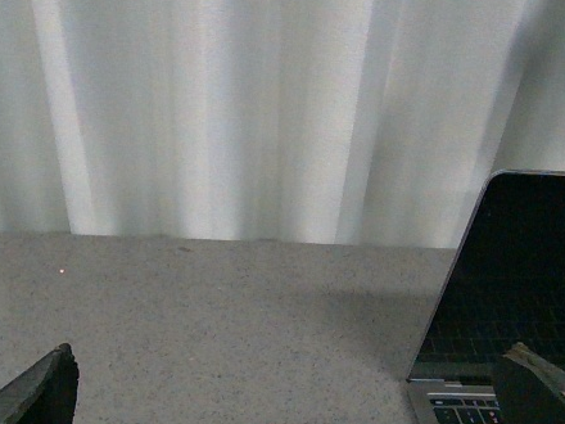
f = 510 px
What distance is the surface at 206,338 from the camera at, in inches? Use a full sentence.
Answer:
From where the picture was taken, the surface at 206,338 is about 18.4 inches away.
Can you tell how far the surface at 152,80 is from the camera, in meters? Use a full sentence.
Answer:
The distance from the camera to the surface at 152,80 is 0.563 meters.
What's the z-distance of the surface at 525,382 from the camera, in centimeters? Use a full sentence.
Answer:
The surface at 525,382 appears at a camera distance of 9.3 centimeters.
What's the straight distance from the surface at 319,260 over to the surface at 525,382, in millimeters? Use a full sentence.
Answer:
From the surface at 319,260 to the surface at 525,382 it is 523 millimeters.
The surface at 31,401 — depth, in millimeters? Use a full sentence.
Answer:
From where the picture was taken, the surface at 31,401 is about 74 millimeters away.
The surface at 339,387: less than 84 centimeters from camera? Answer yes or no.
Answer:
Yes.
